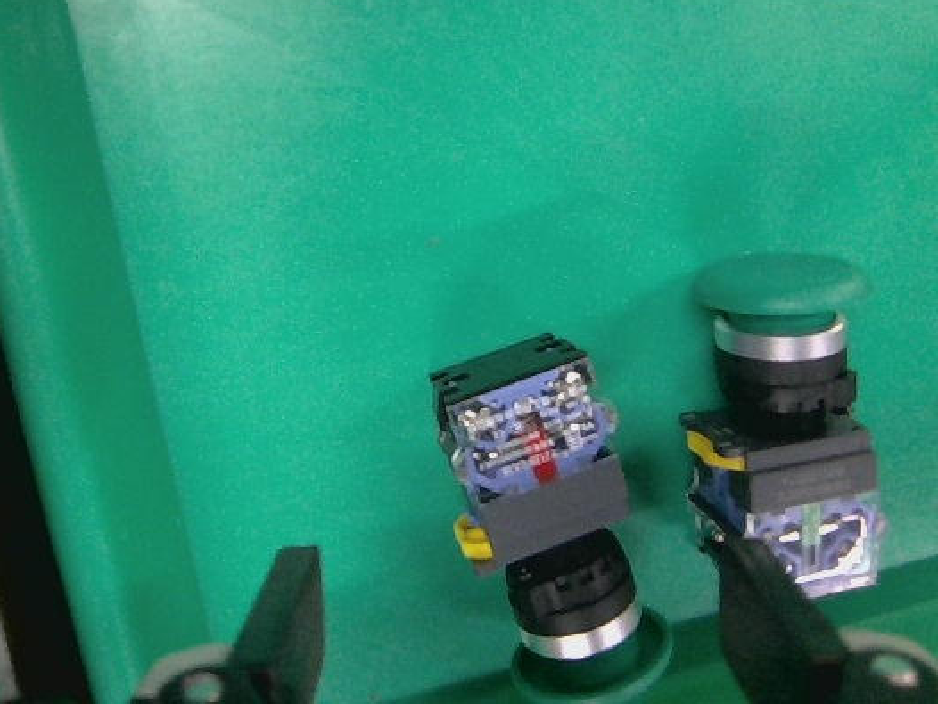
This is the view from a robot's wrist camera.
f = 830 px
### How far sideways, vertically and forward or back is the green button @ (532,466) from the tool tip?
right 0.4 centimeters, then up 1.5 centimeters, then forward 2.1 centimeters

